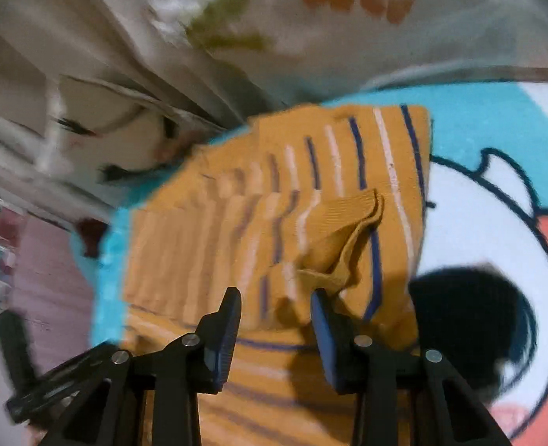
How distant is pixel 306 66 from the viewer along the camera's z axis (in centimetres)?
21.1

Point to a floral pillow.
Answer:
[318, 20]

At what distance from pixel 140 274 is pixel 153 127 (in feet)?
0.696

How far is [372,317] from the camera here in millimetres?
118

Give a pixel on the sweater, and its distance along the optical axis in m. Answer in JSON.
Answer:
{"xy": [247, 236], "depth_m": 0.190}

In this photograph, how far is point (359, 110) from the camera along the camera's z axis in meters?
0.170

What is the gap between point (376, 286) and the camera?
0.122 meters

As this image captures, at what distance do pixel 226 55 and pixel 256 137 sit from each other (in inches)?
4.11

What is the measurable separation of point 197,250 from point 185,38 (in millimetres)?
249

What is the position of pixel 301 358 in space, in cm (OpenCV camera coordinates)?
(1.6, 7.9, 12.5)

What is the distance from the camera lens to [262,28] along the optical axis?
16.7 cm

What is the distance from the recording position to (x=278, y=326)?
140 millimetres

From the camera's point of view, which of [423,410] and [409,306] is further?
[409,306]

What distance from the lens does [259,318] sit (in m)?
0.150

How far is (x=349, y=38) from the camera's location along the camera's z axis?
0.156 metres

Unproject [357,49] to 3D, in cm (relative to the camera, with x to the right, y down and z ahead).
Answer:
(7.5, -15.6, 16.6)

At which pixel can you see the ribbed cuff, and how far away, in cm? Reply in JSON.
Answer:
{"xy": [349, 228], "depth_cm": 13.6}

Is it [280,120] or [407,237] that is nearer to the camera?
[407,237]

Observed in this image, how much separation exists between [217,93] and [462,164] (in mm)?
317

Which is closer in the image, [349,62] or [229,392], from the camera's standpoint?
[229,392]
